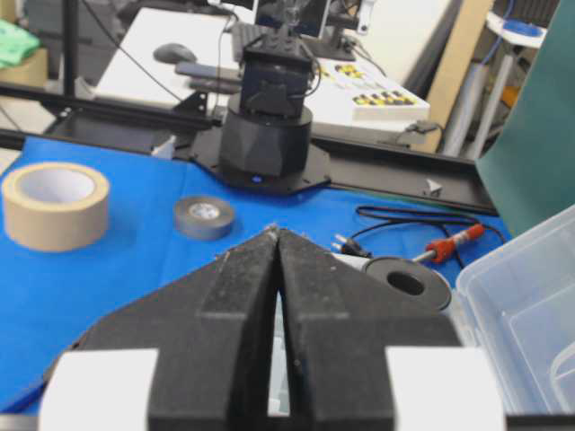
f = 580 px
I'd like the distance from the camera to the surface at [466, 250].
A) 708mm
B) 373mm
A)
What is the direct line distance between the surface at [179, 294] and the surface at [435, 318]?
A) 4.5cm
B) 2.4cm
A)
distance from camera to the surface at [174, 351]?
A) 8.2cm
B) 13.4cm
A)
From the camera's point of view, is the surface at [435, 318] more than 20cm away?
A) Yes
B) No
B)
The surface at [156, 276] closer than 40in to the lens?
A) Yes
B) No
A)
